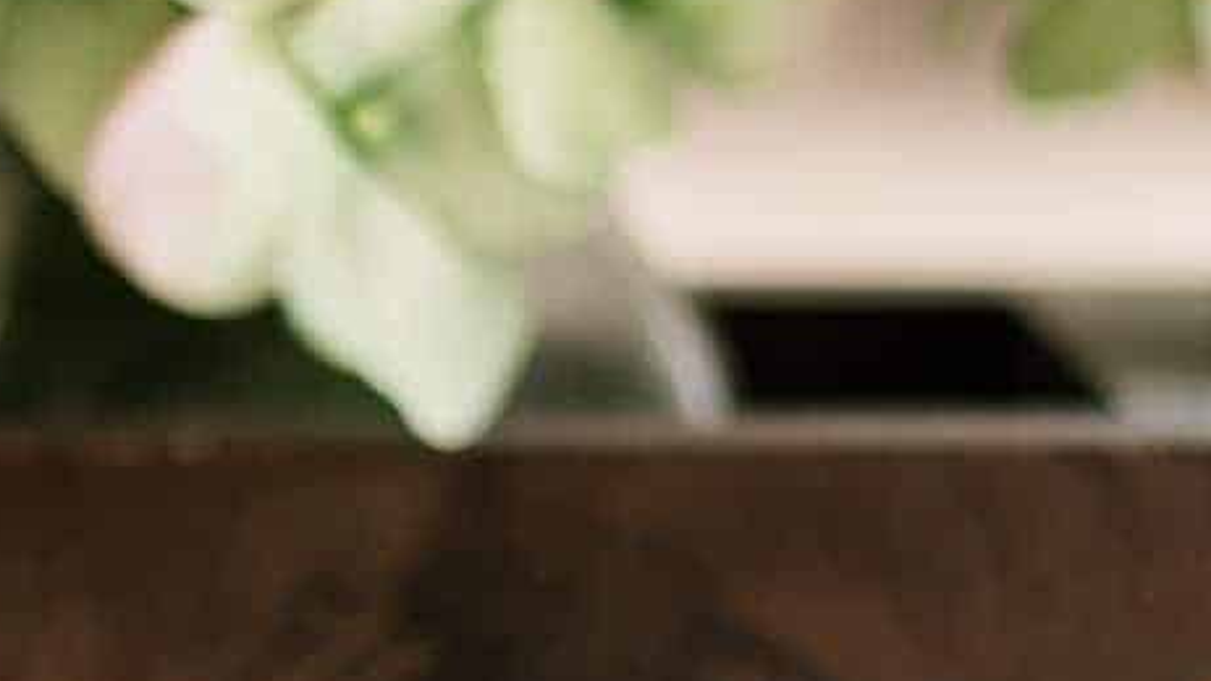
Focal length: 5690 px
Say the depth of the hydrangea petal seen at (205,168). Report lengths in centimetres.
61.8 cm.

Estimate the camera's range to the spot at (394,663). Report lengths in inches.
25.4 in.

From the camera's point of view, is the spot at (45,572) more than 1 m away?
Nope.

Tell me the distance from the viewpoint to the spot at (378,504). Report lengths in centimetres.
64.1 cm.

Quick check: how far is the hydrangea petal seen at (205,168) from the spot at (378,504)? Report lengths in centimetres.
4.5 cm.

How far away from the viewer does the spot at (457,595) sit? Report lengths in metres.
0.644 m.

